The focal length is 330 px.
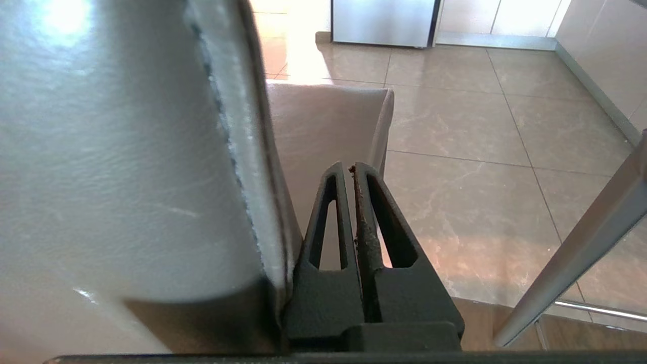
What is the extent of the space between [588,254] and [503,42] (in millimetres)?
2073

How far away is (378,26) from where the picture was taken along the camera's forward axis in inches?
84.39

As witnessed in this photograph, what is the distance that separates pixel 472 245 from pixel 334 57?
155.4 cm

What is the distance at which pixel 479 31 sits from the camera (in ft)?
6.975

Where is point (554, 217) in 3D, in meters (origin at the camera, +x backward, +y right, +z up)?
(-1.066, 0.746, -0.113)

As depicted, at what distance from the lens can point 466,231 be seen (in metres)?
1.033

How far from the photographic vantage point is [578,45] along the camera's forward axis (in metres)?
1.768

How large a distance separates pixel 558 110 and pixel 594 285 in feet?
3.347

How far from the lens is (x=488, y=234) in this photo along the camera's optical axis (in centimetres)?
102.1

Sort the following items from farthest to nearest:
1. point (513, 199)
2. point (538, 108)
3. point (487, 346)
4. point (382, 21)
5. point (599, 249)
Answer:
point (382, 21) → point (538, 108) → point (513, 199) → point (487, 346) → point (599, 249)

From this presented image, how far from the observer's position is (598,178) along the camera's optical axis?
1.201 m

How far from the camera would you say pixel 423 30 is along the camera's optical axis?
2.097 meters

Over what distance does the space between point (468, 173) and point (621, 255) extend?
1.648 feet

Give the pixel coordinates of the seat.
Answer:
[321, 123]

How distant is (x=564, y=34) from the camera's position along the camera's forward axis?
6.311 feet

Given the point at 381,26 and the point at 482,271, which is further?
the point at 381,26

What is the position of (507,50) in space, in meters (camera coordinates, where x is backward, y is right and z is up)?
(-2.164, 1.201, 0.889)

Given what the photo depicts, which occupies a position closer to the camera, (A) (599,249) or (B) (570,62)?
(A) (599,249)
